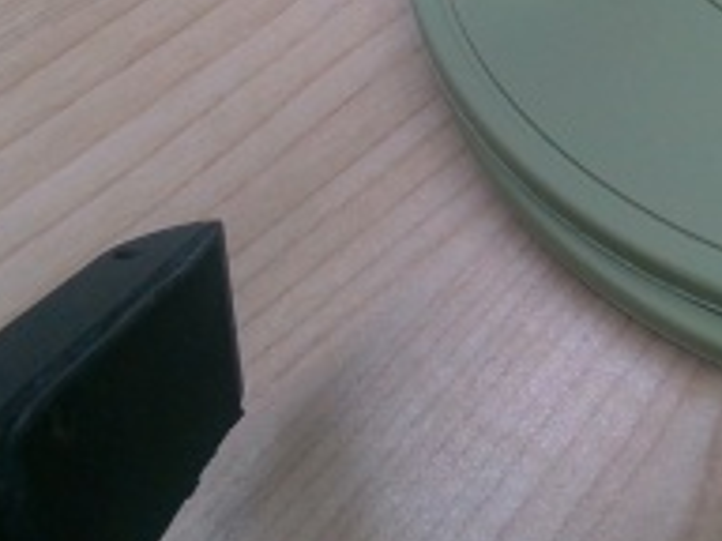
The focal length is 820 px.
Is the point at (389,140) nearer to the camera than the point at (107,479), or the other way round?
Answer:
point at (107,479)
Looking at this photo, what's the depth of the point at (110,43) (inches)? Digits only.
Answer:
6.0
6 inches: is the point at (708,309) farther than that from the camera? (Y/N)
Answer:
N
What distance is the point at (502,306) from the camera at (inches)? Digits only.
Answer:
4.6
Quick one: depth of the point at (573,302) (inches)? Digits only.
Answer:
4.5
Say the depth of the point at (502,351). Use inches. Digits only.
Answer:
4.5
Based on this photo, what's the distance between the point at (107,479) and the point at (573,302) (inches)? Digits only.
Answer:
2.6
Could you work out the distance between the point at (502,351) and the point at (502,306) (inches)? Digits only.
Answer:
0.3
